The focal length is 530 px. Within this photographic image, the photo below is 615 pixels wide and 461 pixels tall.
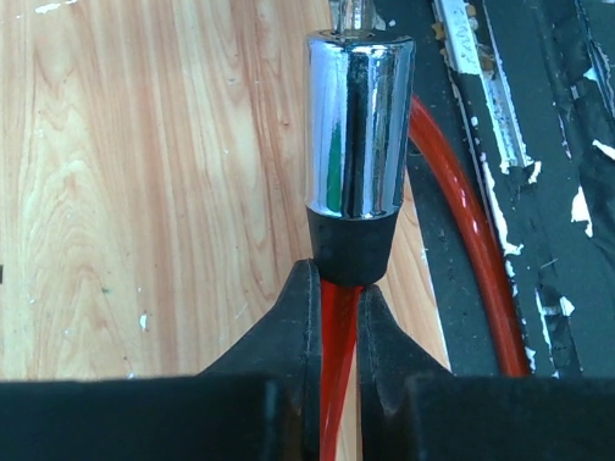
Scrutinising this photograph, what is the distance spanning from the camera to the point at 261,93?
0.877 ft

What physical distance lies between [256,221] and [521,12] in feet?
0.536

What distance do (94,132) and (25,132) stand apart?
4.2 centimetres

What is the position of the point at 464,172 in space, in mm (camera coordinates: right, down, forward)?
(75, -28, 245)

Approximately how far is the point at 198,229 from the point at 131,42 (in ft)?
0.376

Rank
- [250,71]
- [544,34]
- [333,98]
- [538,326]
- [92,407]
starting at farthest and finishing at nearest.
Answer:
[250,71] → [544,34] → [538,326] → [333,98] → [92,407]

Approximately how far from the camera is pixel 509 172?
0.232 metres

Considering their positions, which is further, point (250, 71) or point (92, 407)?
point (250, 71)

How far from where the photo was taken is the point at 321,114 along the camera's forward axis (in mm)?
114

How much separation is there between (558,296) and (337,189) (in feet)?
0.477

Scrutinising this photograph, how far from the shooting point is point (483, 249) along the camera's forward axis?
0.230 meters

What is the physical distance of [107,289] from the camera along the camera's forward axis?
26.4 centimetres

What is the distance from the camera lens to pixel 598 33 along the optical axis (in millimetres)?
232

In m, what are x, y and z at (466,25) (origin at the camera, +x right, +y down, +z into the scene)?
(0.079, -0.102, 0.253)

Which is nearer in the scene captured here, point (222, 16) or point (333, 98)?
point (333, 98)

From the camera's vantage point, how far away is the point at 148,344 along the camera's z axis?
25.4cm

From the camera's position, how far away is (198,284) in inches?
10.02

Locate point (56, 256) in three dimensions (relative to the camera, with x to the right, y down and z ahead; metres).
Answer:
(-0.125, 0.013, 0.274)

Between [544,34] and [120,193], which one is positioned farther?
[120,193]

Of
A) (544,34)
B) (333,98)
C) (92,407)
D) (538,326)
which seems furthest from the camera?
(544,34)

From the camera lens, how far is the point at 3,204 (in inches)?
11.34

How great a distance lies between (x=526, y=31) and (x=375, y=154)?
17.7cm

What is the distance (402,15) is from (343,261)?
20.1 centimetres
